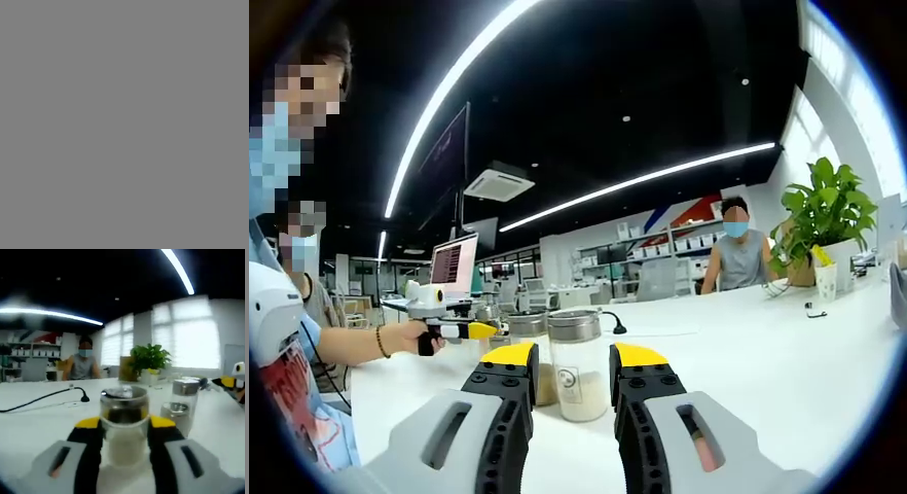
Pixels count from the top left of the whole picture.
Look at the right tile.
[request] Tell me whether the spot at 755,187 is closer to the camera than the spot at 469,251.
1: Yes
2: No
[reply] 2
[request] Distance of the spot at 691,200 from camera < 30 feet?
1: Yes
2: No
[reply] 1
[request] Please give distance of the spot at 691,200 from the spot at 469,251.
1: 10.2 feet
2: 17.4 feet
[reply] 2
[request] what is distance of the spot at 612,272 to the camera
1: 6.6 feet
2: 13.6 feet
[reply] 2
